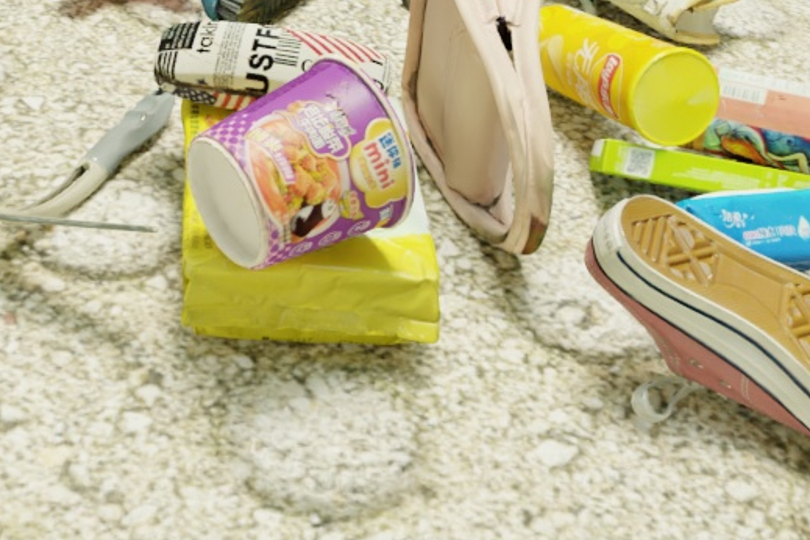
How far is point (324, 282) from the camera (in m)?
0.905
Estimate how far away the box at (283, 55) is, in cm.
97.6
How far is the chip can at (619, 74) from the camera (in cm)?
109.9
